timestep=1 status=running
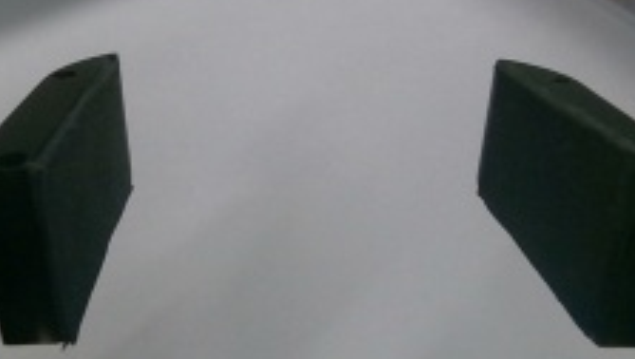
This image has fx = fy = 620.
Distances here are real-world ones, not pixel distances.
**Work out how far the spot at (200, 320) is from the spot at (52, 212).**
Straight line: 0.084 metres.

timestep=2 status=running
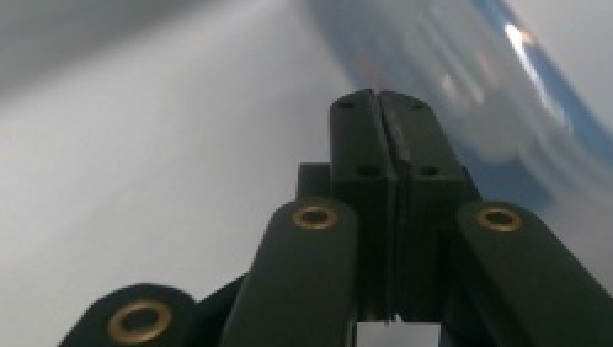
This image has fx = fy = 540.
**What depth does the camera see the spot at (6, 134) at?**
0.140 metres from the camera.

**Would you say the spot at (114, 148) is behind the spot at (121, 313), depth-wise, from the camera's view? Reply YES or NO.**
YES

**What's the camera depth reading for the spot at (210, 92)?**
It's about 0.151 metres away.

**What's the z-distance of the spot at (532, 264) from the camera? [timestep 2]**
Roughly 0.065 metres from the viewpoint.

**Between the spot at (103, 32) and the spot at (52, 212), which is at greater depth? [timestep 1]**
Farther: the spot at (103, 32)

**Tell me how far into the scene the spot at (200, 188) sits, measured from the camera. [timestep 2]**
Maybe 0.139 metres.

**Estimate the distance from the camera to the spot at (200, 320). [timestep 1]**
Roughly 0.152 metres.

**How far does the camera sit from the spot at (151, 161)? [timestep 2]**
Roughly 0.141 metres.

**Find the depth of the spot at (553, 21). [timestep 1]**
The camera is 0.253 metres from the spot at (553, 21).

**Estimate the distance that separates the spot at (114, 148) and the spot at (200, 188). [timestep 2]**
Somewhere around 0.025 metres.

